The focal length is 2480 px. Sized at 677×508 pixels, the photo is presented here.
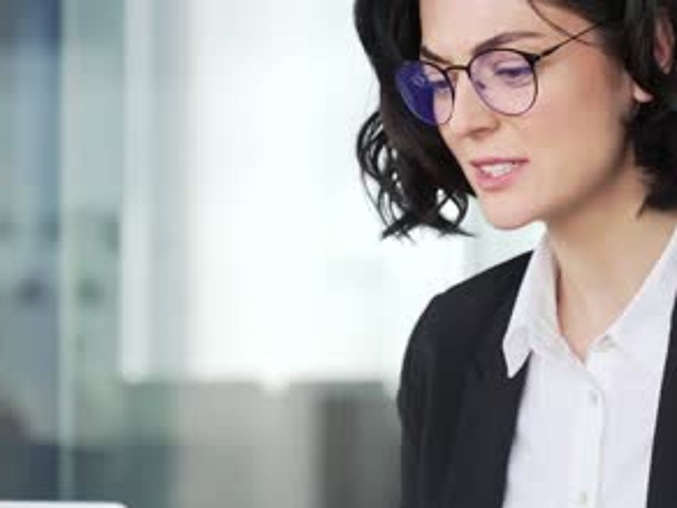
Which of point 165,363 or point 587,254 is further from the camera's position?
point 165,363

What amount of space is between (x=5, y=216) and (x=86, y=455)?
1.24ft

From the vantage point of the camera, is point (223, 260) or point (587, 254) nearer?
point (587, 254)

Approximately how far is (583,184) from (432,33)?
173 millimetres

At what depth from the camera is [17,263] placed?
3.73m

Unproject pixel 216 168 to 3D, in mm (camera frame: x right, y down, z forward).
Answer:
(-182, -128, 3716)

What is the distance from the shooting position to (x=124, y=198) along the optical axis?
3717 millimetres

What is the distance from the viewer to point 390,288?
3.66 m

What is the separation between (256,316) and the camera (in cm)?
372

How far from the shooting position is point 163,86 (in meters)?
3.72

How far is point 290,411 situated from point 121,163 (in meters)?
0.45

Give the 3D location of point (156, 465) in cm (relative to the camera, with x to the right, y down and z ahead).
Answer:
(-27, 31, 369)

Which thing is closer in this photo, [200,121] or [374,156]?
[374,156]

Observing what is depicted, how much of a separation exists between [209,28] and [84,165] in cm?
28

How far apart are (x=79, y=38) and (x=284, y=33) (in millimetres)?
305

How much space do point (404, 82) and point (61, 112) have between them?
1.79 metres

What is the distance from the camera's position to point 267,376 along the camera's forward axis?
3697 millimetres

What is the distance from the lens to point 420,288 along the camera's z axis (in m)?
3.65

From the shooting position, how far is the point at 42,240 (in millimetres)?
3732

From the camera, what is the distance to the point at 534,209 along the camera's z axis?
6.52 feet

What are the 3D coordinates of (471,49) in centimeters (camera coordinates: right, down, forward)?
(11, -16, 197)
